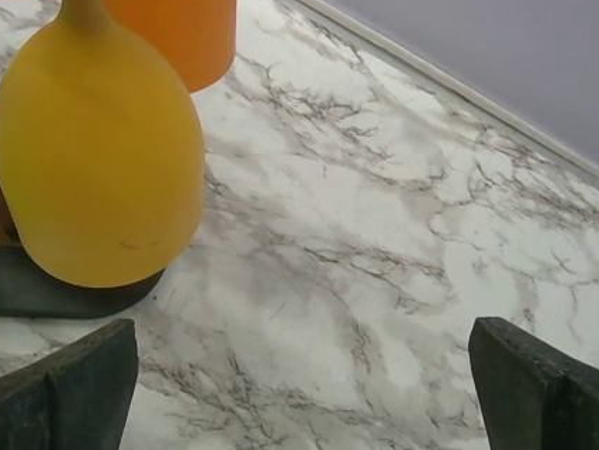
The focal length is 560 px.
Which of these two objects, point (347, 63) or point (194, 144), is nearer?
point (194, 144)

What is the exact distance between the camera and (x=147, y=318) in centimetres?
42.2

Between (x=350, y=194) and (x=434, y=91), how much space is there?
16.6 cm

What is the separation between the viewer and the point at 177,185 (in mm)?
216

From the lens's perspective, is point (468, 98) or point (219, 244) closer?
point (219, 244)

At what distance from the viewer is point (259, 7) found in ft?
1.921

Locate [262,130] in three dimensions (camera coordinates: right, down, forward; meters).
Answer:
(-0.033, -0.085, 0.518)

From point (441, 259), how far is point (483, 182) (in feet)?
0.333

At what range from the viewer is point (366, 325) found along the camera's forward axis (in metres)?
0.453

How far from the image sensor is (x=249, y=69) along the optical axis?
0.547 m

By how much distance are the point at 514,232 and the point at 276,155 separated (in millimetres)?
236

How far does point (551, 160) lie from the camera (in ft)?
1.895

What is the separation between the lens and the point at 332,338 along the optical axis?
0.442 metres

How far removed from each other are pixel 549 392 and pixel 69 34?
159 millimetres

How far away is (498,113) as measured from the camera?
0.593 m

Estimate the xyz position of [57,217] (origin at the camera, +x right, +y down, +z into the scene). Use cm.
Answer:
(-8.8, -0.3, 20.8)

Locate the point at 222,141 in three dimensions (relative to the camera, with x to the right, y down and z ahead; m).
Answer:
(-0.067, -0.073, 0.504)

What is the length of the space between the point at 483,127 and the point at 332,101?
161mm

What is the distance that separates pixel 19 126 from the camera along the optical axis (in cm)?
18.7

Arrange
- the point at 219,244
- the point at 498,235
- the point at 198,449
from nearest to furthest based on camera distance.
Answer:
the point at 198,449 < the point at 219,244 < the point at 498,235

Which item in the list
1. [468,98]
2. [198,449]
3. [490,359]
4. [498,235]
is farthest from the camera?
[468,98]

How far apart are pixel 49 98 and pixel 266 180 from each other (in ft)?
1.053

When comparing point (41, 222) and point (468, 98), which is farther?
point (468, 98)
